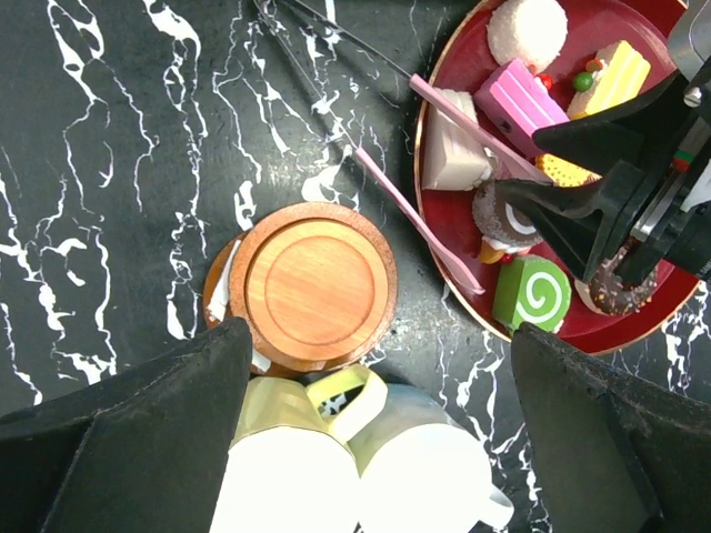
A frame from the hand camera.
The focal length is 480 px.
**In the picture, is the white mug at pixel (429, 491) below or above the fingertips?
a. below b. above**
a

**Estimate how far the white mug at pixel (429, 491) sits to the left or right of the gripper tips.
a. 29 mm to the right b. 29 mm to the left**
a

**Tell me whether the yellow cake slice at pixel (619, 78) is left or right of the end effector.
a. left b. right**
b

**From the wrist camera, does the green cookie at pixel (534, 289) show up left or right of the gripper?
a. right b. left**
a

